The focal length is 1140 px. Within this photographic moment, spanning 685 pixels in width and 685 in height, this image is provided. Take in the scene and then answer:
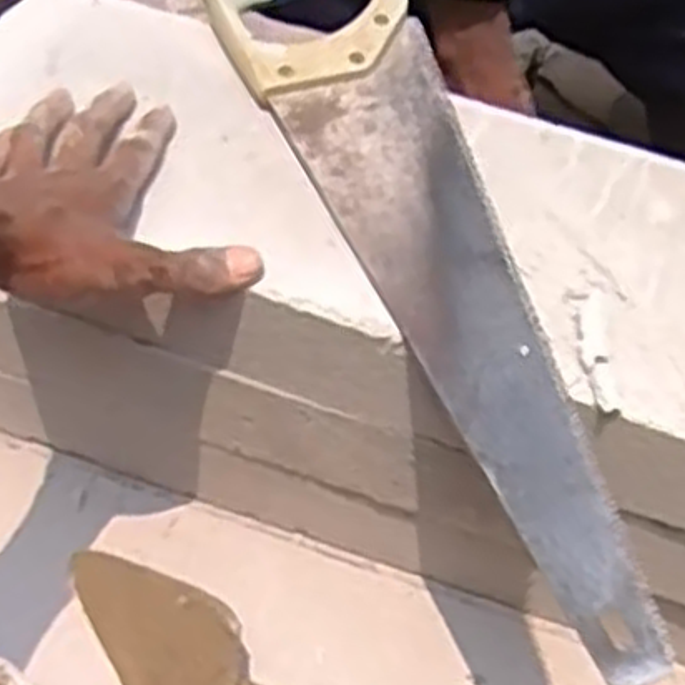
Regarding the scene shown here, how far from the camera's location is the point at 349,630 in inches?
27.76

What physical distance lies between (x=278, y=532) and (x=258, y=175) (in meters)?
0.247

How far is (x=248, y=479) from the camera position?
72.7 centimetres

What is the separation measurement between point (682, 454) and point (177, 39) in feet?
1.308

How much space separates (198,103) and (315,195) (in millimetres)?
101

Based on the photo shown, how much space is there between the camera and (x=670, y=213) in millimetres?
633

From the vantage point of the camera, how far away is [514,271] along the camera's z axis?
0.596 metres

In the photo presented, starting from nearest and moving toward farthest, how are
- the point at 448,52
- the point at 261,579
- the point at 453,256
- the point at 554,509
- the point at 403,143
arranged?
the point at 554,509, the point at 453,256, the point at 403,143, the point at 261,579, the point at 448,52

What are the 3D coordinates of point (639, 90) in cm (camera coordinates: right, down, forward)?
(23.2, -19.6, 89.1)

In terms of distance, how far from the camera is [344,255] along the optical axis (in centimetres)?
60.6

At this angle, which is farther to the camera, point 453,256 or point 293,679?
point 293,679

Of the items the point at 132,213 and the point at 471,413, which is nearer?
the point at 471,413

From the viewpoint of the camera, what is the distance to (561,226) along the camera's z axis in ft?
2.054

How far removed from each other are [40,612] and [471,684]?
27.4 cm

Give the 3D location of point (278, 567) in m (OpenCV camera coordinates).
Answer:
(-0.042, 0.147, 0.735)

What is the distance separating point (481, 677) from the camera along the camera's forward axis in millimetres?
690

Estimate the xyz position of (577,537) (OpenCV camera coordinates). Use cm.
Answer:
(10.5, 8.7, 49.6)

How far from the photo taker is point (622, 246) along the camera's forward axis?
617 mm

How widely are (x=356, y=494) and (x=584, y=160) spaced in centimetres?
24.1

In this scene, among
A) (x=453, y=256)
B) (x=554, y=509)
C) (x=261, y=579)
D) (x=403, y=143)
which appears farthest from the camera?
(x=261, y=579)

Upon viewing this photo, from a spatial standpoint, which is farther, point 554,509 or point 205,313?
point 205,313

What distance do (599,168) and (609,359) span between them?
0.487 ft

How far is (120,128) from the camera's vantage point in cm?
65.3
